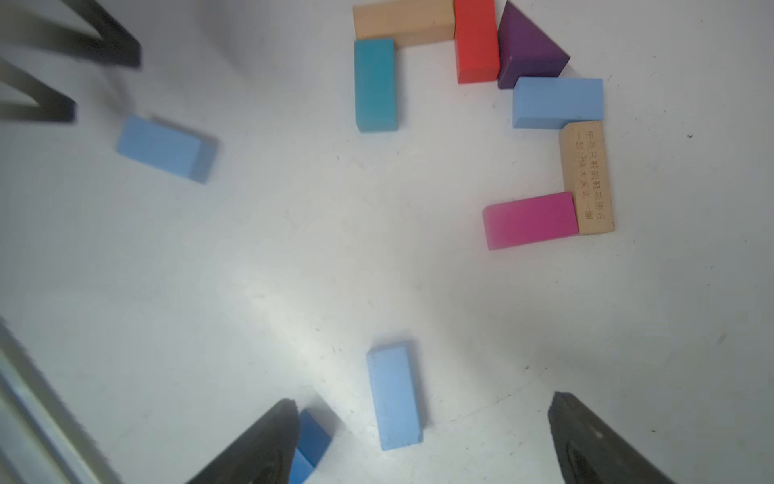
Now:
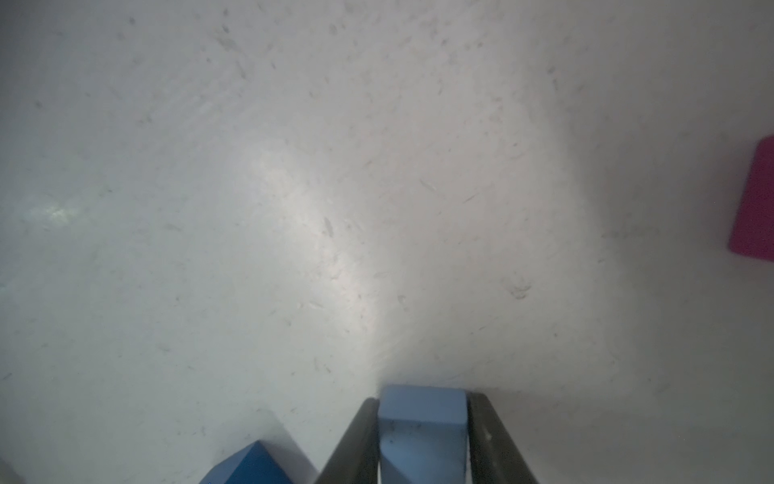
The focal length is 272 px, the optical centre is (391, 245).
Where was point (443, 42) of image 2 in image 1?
[353, 192]
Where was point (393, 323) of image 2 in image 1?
[356, 306]
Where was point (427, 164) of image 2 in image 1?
[357, 234]
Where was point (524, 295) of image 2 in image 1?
[408, 277]
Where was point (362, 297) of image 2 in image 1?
[340, 297]
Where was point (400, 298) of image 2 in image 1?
[357, 293]
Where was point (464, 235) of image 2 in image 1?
[378, 258]
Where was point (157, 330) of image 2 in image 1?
[238, 345]
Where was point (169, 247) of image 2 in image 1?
[246, 297]
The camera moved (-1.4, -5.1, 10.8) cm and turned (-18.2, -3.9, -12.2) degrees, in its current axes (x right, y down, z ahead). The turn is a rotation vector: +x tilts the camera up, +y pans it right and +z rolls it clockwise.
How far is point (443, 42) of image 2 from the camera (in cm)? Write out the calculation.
Same point in image 1: (353, 192)
Lens distortion: small, but non-square pixels can throw off triangulation
Estimated depth: about 7.2 cm
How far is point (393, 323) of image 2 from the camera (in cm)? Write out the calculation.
Same point in image 1: (356, 306)
Lens distortion: small
Without the rotation = (356, 306) rotated by (18.2, 3.9, 12.2) degrees = (372, 212)
Disparity in y = 212 - 323 = -111 px
Pixels from centre = 212 - 245 = -33 px
Depth = (focal length * move down - pixels from centre * move ahead) / disparity = (272 * (-5.1) - (-33) * 10.8) / (-111) = (-1387.2 - (-356.4)) / (-111) = -1030.8 / (-111) = 9.3 cm
